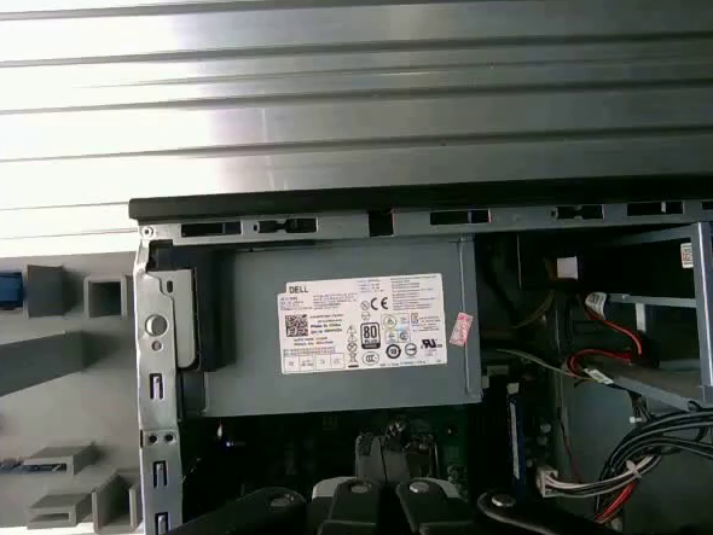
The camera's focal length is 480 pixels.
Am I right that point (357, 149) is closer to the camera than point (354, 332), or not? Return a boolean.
False
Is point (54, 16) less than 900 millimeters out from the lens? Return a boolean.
True
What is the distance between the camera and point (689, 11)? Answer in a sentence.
The distance from the camera to point (689, 11) comes out to 393 millimeters.
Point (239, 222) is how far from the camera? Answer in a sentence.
The estimated depth of point (239, 222) from the camera is 212 millimeters.
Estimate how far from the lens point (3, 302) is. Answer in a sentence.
The distance between the lens and point (3, 302) is 314 millimeters.
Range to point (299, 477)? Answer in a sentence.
From the viewpoint of this photo, point (299, 477) is 353 millimeters away.
